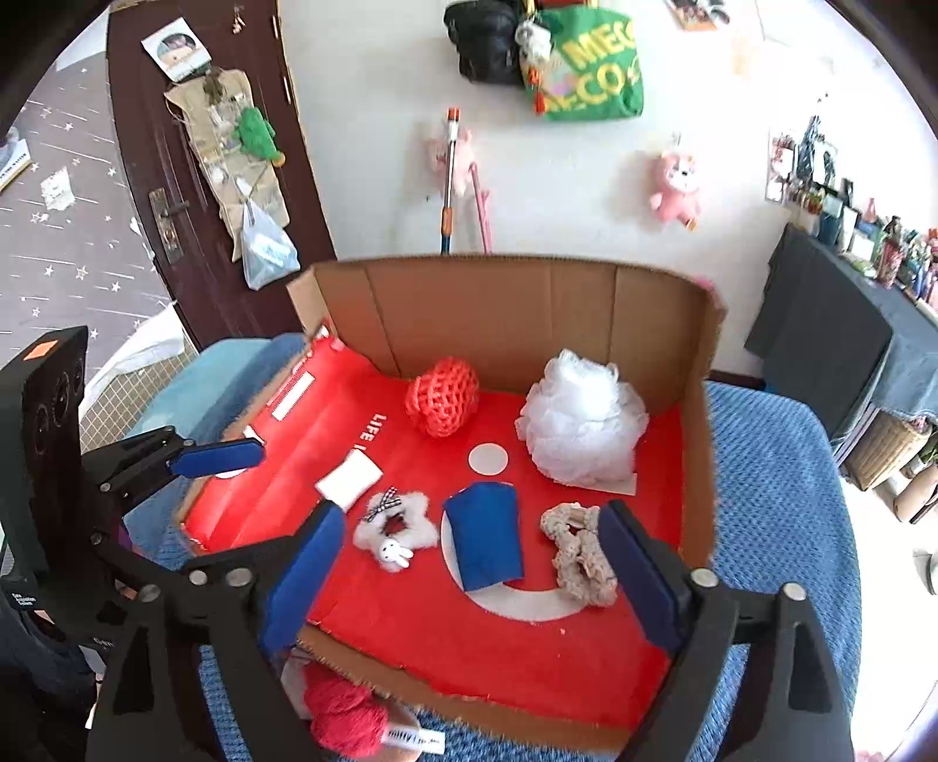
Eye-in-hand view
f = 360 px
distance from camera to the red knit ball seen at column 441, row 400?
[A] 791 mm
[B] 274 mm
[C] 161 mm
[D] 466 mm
B
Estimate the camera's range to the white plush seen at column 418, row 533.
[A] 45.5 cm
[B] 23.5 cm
B
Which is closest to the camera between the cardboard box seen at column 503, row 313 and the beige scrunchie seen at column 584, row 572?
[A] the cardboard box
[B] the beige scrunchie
B
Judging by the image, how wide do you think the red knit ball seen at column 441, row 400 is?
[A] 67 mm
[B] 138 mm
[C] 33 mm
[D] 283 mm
A
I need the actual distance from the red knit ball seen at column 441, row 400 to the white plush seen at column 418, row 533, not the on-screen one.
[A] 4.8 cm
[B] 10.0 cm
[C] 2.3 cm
B
